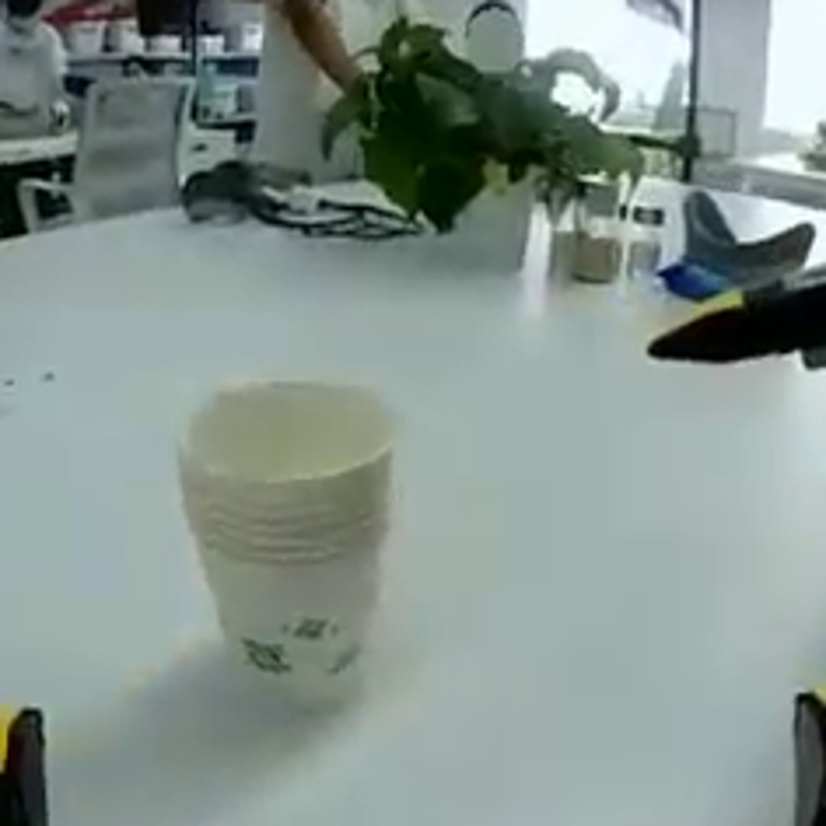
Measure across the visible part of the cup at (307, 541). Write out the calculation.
Real size ~ 6.1 cm
Edges: (195, 533), (380, 547)
Apparent size = sqrt((380 - 195)**2 + (547 - 533)**2) = 186 px
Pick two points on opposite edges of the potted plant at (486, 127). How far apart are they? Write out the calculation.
Real size ~ 30.6 cm
Edges: (378, 50), (580, 194)
Apparent size = sqrt((580 - 378)**2 + (194 - 50)**2) = 248 px
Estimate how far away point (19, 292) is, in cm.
77.6
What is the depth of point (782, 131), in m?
4.885
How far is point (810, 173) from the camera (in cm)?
323.7
